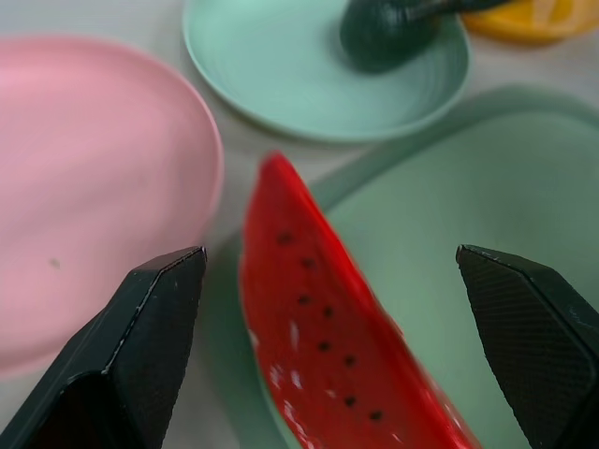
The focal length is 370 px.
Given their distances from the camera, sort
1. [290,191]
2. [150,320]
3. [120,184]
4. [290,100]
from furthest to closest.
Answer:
[290,100], [120,184], [290,191], [150,320]

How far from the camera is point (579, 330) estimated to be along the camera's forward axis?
60mm

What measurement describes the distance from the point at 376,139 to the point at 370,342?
156 millimetres

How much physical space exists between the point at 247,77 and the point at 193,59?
0.036m

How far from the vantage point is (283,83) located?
0.243 metres

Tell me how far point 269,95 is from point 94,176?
11.4 cm

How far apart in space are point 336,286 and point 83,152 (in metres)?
0.179

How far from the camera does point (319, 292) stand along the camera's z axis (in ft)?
0.380

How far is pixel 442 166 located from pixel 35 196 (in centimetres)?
23.2

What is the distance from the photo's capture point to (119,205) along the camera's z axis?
0.198m

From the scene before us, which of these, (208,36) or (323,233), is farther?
(208,36)

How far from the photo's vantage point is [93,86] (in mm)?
226

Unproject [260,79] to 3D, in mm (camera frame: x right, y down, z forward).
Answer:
(-26, -97, 242)

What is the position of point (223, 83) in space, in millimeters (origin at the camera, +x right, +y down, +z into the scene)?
(-47, -89, 229)

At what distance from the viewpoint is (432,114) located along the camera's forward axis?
234 millimetres

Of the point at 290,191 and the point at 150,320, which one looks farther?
the point at 290,191

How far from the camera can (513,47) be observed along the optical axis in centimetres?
29.2

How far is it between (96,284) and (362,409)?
138 millimetres

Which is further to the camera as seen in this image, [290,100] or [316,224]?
[290,100]

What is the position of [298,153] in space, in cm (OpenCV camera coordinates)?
(-0.1, -4.3, 22.0)

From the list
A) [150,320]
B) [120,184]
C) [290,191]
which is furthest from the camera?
[120,184]

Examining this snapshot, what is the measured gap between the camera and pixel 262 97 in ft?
0.765

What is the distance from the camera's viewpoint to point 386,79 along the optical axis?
0.836 ft
